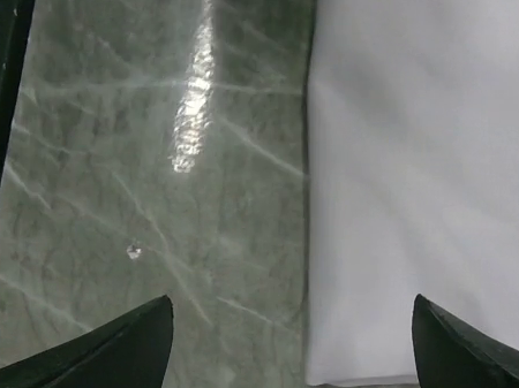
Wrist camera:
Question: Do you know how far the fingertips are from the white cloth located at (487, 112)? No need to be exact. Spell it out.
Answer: Seventeen centimetres.

